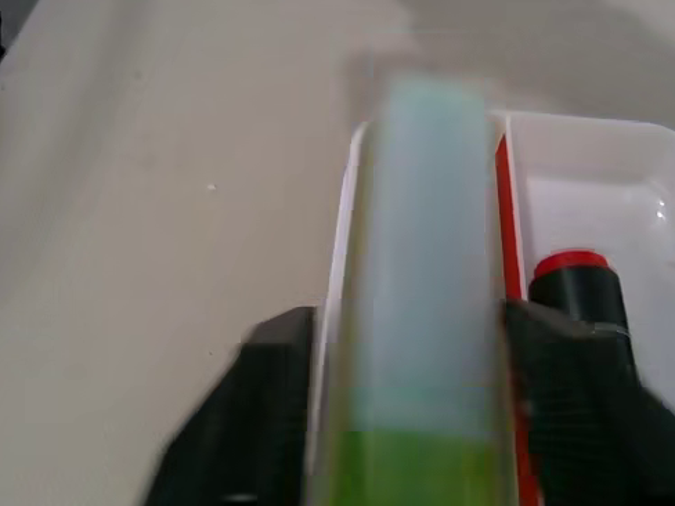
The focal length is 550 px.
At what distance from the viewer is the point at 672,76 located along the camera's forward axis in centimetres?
18.0

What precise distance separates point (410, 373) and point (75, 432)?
78mm

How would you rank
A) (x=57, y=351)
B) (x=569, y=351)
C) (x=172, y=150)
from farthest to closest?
(x=172, y=150) → (x=57, y=351) → (x=569, y=351)

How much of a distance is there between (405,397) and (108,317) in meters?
0.082

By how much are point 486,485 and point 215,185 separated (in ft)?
0.354

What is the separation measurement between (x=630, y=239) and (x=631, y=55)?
77 millimetres

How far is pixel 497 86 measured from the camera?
0.176 metres

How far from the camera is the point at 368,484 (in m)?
0.082

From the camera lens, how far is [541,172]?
0.160 meters

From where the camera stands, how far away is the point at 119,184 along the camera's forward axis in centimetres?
15.7

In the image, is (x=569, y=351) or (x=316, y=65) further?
(x=316, y=65)

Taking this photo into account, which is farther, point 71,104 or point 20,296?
point 71,104

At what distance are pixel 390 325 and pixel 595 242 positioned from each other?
3.33 inches

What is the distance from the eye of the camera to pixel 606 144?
0.154 m

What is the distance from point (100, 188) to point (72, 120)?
0.098ft

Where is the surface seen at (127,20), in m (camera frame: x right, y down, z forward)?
(-0.073, -0.081, 0.197)

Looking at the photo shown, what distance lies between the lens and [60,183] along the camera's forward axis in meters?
0.157

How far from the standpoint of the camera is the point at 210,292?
137 mm

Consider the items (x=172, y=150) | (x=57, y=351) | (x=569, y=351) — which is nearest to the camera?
(x=569, y=351)

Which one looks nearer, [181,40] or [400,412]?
[400,412]

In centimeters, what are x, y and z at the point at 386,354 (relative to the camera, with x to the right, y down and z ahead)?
(0.8, 1.7, 9.1)

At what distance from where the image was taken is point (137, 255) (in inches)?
5.67

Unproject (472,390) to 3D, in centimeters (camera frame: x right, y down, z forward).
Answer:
(2.2, 2.3, 8.9)
